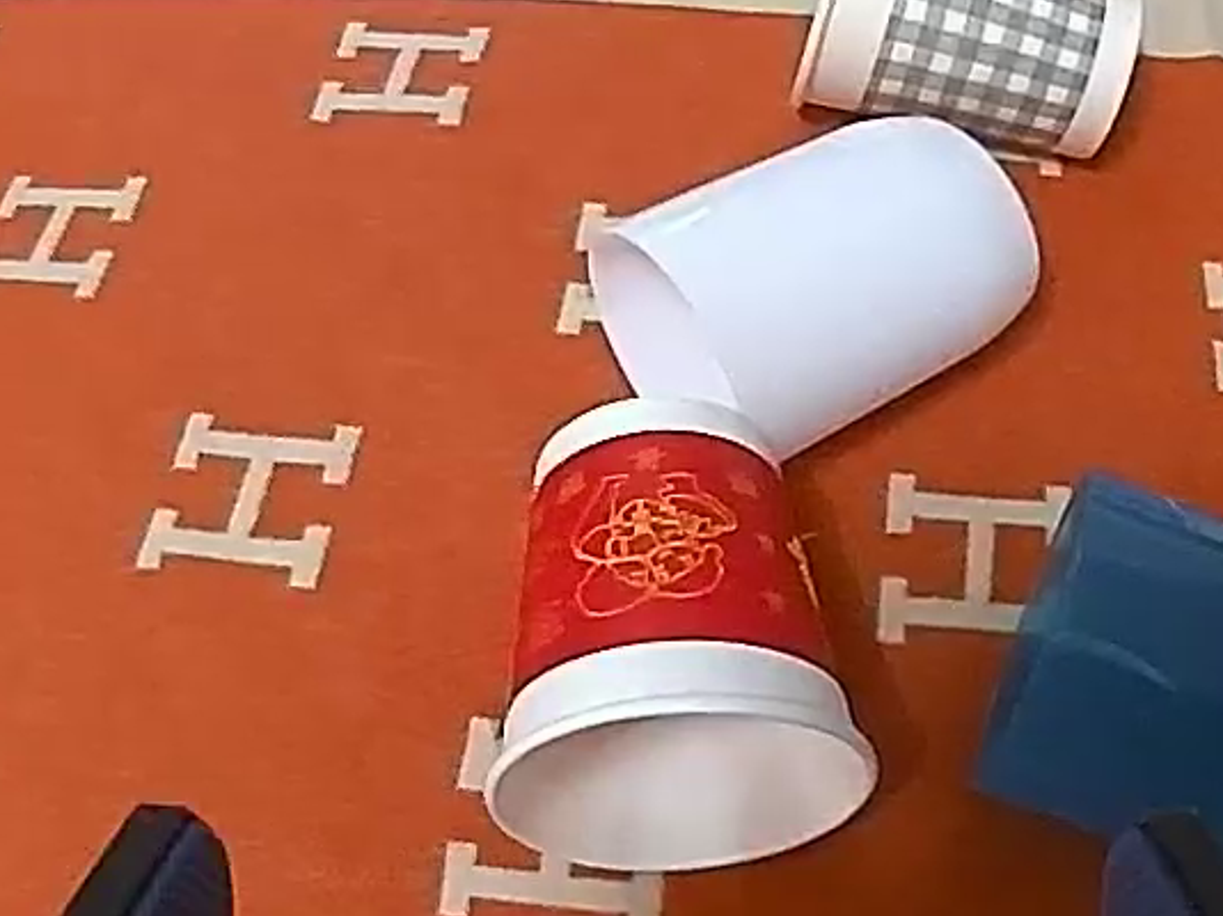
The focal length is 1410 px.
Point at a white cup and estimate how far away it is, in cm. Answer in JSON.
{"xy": [827, 273], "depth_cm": 31.9}
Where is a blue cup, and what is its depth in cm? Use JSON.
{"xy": [1196, 665], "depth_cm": 26.3}
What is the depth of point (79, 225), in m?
0.392
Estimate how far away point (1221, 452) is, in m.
0.358
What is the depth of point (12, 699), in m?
0.311
